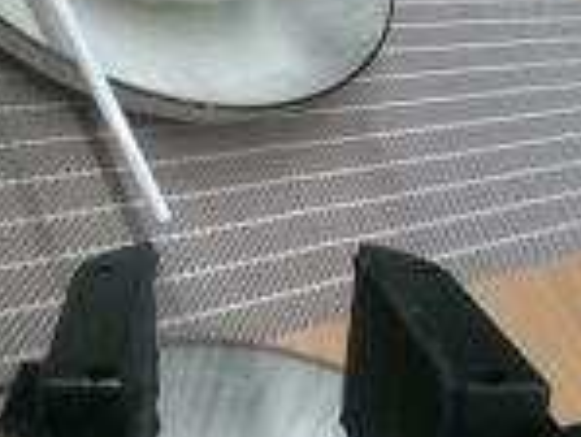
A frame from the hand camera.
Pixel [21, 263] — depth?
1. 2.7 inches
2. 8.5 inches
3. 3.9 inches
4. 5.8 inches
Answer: 2
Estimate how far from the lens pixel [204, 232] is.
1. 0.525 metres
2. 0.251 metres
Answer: 2
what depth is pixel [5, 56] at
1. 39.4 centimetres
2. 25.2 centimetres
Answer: 2
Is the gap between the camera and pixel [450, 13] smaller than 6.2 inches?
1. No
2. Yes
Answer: 1
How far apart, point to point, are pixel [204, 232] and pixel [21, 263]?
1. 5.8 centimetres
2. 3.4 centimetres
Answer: 1
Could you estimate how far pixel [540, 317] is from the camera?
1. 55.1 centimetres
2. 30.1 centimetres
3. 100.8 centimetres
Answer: 2
